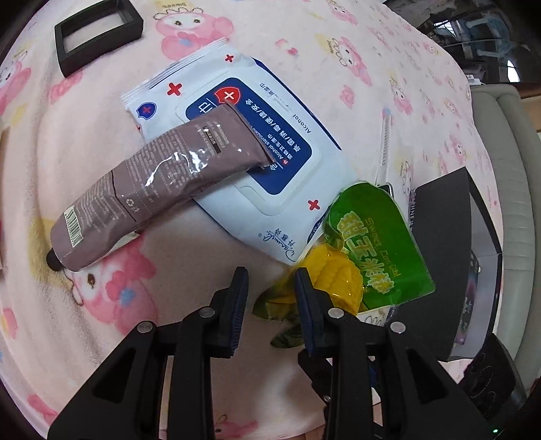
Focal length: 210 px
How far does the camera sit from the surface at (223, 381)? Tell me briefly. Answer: The depth is 10.5 cm.
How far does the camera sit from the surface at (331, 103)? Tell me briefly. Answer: The depth is 16.7 cm.
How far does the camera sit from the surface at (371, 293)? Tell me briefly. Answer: The depth is 14.1 cm.
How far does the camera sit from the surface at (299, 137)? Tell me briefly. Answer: The depth is 12.7 cm.
